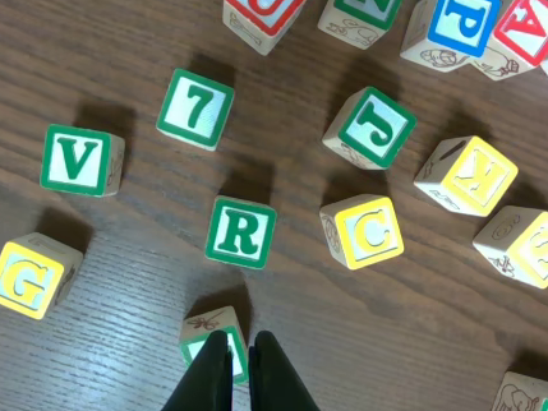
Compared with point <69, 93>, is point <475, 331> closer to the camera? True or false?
False.
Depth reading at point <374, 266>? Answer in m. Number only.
0.241
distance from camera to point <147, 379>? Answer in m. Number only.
0.228
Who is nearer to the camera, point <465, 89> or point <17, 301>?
point <17, 301>
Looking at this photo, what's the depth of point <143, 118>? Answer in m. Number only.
0.216
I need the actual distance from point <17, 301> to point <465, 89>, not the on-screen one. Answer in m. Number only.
0.259
